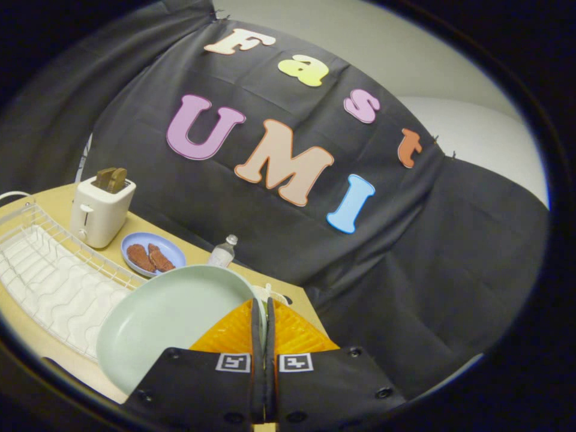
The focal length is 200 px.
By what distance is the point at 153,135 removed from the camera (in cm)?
61.6

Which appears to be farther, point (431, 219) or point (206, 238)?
point (431, 219)

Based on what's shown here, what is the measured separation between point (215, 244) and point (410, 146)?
121.5 cm

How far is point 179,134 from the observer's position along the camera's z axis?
0.651 metres

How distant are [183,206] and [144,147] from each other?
35.7 cm

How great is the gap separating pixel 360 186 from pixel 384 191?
166 mm

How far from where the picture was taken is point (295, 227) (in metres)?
0.855

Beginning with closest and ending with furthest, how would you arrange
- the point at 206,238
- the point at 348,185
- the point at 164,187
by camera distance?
the point at 164,187 → the point at 206,238 → the point at 348,185

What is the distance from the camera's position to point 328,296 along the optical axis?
95.2 cm

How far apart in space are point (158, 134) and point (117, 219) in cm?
47.8

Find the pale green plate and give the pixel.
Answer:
[165,324]

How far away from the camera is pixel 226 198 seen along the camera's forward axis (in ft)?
2.519

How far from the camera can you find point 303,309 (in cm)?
65.5

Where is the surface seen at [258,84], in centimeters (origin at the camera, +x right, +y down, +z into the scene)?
(-10.7, -66.6, 67.3)

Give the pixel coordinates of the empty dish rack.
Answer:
(51,276)

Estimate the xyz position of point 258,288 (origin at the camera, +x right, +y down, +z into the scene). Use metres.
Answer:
(-0.096, 0.280, 0.618)

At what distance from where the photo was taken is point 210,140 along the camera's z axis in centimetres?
69.3

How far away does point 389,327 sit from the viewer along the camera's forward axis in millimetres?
729

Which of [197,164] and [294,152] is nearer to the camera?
[197,164]
